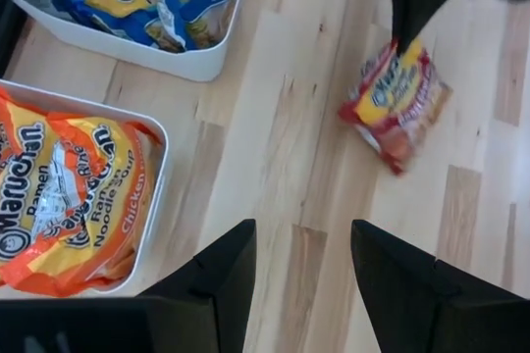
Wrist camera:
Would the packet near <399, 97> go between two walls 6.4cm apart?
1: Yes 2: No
2

